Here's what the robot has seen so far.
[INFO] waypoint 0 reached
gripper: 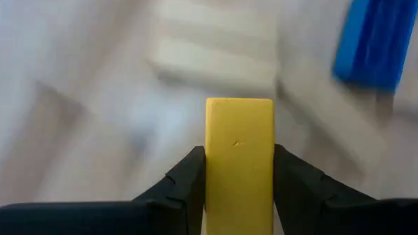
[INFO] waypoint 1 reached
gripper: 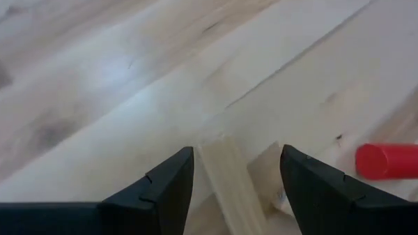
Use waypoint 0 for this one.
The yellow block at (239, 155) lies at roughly 0.092 meters from the camera.
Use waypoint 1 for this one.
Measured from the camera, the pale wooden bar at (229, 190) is 0.157 meters away.
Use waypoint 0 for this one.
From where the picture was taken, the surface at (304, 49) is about 0.151 meters away.
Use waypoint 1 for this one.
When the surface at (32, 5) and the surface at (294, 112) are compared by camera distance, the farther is the surface at (294, 112).
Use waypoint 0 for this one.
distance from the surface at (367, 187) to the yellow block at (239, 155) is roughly 0.110 meters
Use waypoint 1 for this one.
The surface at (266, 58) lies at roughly 0.170 meters from the camera.
